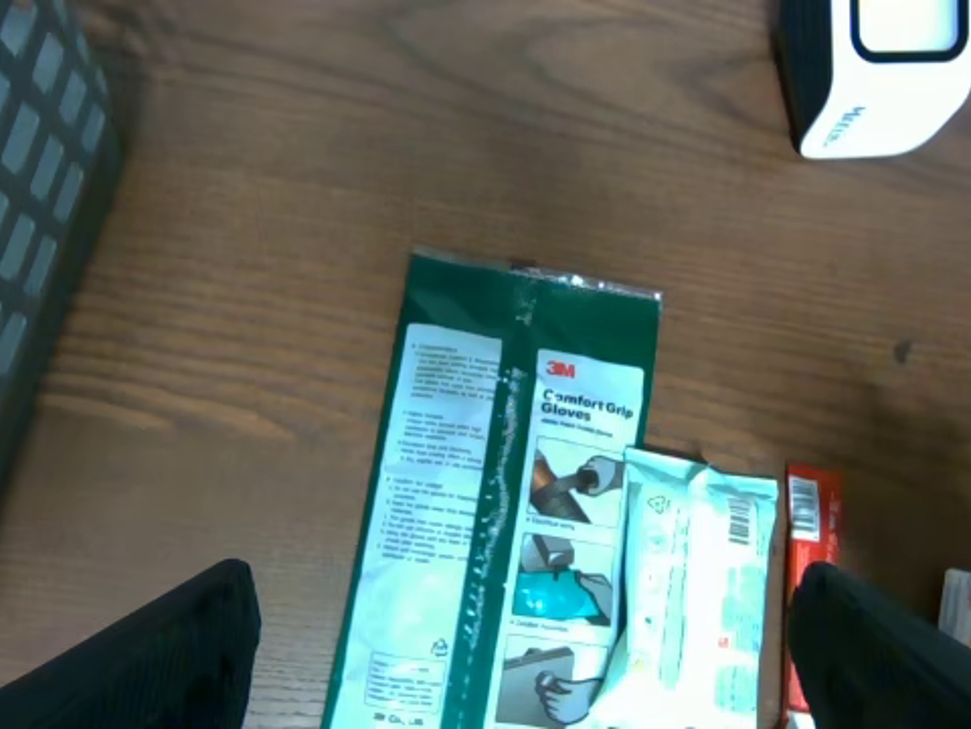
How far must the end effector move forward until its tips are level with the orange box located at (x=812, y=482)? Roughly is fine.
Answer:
22 centimeters
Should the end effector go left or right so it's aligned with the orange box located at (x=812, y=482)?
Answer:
Right
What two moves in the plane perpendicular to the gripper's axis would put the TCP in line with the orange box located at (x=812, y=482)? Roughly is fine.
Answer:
Right by 16 centimeters, down by 14 centimeters
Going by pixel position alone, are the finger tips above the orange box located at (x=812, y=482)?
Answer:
No
